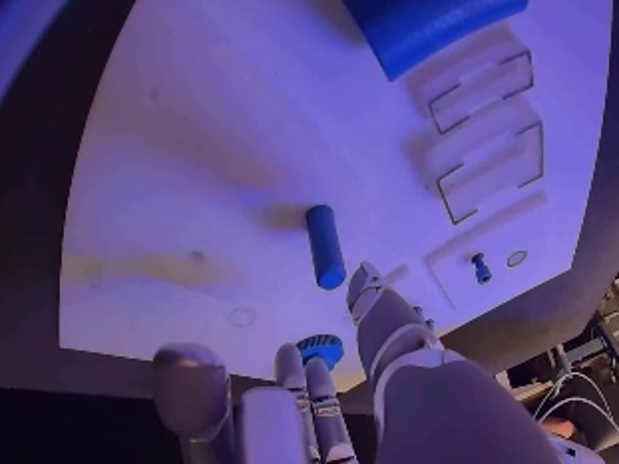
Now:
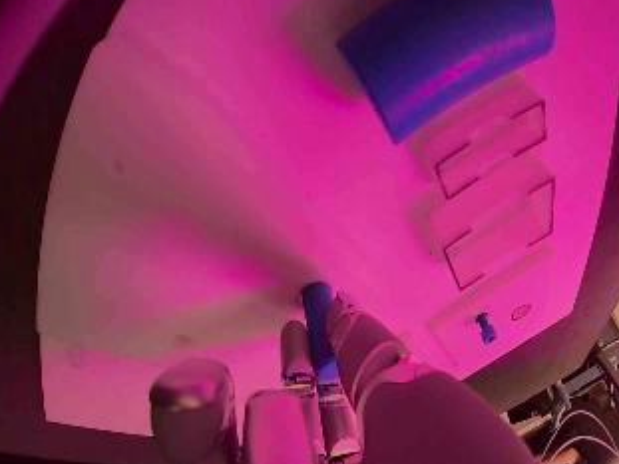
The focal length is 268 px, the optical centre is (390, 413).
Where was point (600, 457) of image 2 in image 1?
[597, 428]
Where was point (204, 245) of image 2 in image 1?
[222, 167]
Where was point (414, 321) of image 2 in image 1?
[412, 255]
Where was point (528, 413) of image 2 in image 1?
[529, 378]
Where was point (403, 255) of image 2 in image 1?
[401, 187]
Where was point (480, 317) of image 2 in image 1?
[476, 258]
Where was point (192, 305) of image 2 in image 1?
[207, 223]
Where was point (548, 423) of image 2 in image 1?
[548, 390]
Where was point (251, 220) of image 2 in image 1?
[265, 145]
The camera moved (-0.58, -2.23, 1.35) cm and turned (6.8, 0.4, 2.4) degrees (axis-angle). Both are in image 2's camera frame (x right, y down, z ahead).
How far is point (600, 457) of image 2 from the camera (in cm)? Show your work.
Match in image 1: (597, 428)
Lens distortion: too large to triangulate
Estimated depth ≈ 124.8 cm
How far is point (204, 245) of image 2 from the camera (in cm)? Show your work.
Match in image 1: (222, 167)
Lens distortion: too large to triangulate
Estimated depth ≈ 8.8 cm
